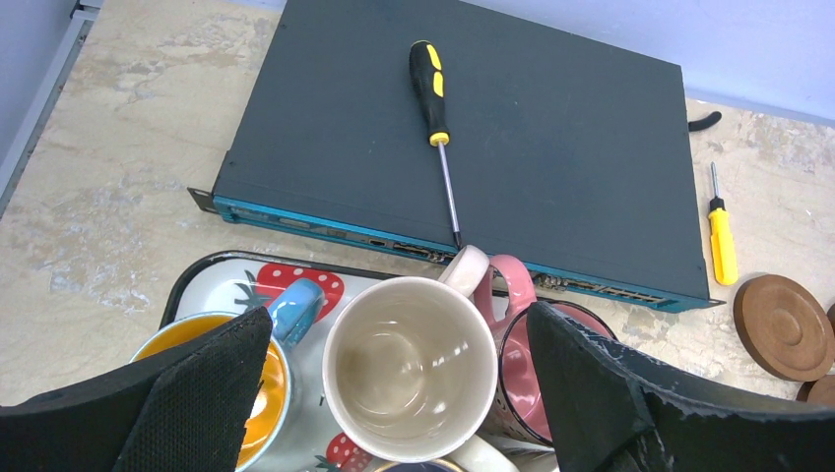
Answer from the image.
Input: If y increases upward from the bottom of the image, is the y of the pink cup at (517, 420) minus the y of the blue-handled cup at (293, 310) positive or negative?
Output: Negative.
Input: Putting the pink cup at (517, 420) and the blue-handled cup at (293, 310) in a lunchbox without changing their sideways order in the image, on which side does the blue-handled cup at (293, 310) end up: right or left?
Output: Left.
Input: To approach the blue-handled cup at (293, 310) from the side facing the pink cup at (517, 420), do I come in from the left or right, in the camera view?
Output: Right.
